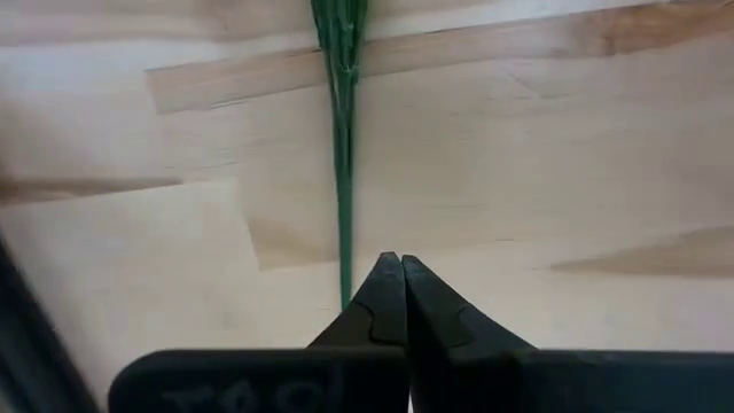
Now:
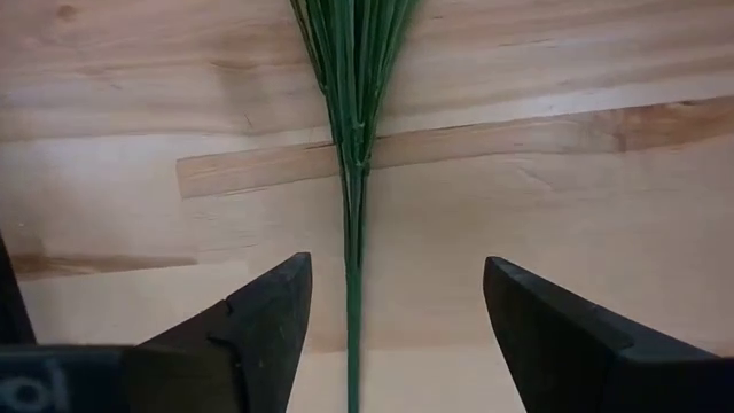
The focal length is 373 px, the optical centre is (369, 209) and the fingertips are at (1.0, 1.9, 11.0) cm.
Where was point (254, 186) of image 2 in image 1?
[235, 98]
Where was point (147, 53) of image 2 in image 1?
out of view
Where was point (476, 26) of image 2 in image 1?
out of view
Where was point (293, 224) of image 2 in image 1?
[279, 138]
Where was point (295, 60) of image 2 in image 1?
out of view
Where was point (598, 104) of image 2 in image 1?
[588, 5]
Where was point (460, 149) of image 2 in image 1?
[450, 54]
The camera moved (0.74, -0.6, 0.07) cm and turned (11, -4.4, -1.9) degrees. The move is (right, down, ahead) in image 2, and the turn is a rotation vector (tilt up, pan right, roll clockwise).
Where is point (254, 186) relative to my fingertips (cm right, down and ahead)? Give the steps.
In image 1: (235, 98)
Lens distortion: small
Corrected for the turn = (235, 98) rotated by (-11, 4.4, 1.9) degrees = (273, 171)
Parallax in x = 273 - 254 = 19 px
Pixels from centre = 273 - 369 = -96 px
Depth = (focal length · move right - pixels from centre · move ahead) / parallax = (373 · 0.74 - (-96) · 0.07) / 19 = (276.02 - (-6.72)) / 19 = 282.74 / 19 = 14.9 cm
Right of the camera = (x - centre x) · depth / focal length = (254 - 369) · 14.9 / 373 = -4.6 cm
Down from the camera = (y - centre y) · depth / focal length = (186 - 209) · 14.9 / 373 = -0.9 cm
Offset = (right, down, depth) - fingertips = (-4.6, -0.9, 14.9) - (1.0, 1.9, 11.0) = (-5.6, -2.8, 3.9) cm
Would closing now pinch that exact spot? no
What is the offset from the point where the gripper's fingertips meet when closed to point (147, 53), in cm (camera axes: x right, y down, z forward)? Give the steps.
In image 1: out of view, so can't triangulate
Estimated depth ≈ 13.7 cm
Right of the camera ≈ -8.3 cm
Down from the camera ≈ -5.8 cm
Offset = (right, down, depth) - fingertips = (-8.3, -5.8, 13.7) - (1.0, 1.9, 11.0) = (-9.3, -7.7, 2.7) cm
Would closing now pinch that exact spot? no
